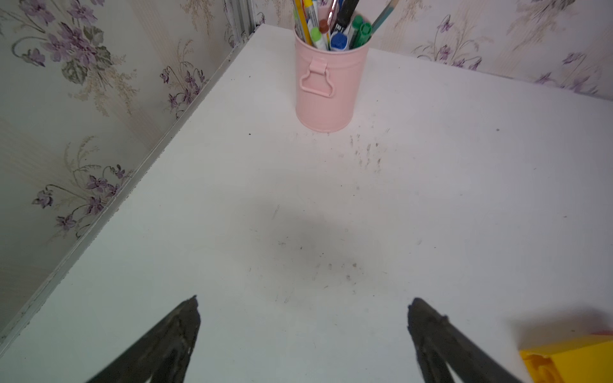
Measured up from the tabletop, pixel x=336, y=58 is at 4.3 inches.
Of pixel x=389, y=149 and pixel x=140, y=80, pixel x=389, y=149 is lower.
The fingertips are 5.6 inches off the tabletop.
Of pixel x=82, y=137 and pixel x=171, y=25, pixel x=171, y=25 is higher.
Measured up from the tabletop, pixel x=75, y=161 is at 1.0 inches.
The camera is 9.8 inches above the tabletop.
